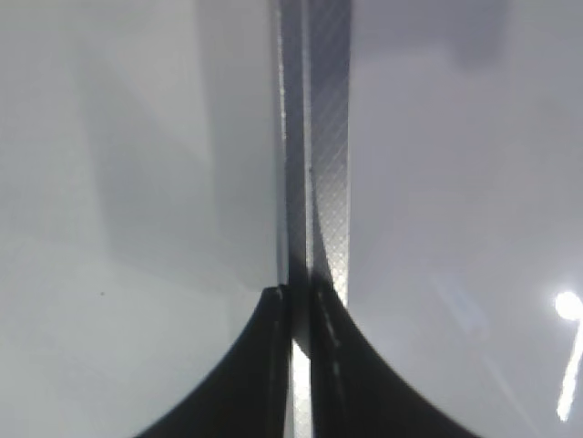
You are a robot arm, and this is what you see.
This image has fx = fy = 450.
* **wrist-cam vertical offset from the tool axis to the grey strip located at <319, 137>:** Up 5 cm
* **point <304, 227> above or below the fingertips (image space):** Above
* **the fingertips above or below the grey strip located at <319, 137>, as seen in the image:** Below
